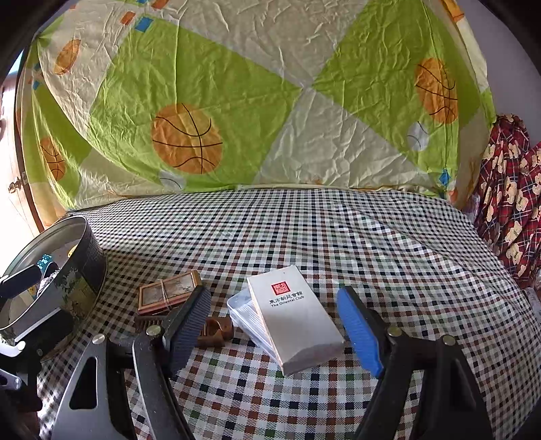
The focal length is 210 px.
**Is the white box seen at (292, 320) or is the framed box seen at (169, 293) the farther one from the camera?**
The framed box.

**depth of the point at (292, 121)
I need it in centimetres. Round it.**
34cm.

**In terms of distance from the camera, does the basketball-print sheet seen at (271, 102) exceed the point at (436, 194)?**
Nope.

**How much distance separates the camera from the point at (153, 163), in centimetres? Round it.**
39cm.

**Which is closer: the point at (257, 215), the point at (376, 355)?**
The point at (376, 355).

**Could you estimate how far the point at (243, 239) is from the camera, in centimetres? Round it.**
29cm.

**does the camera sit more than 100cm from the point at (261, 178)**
Nope.

